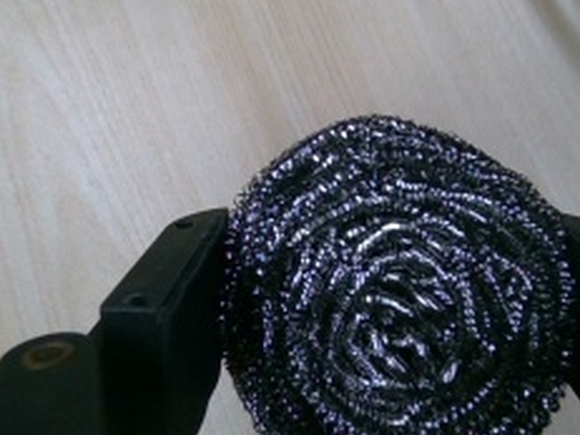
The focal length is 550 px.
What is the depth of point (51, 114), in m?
0.16
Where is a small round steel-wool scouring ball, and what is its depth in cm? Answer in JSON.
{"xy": [395, 318], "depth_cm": 6.6}
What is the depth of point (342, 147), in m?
0.07
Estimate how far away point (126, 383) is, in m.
0.07
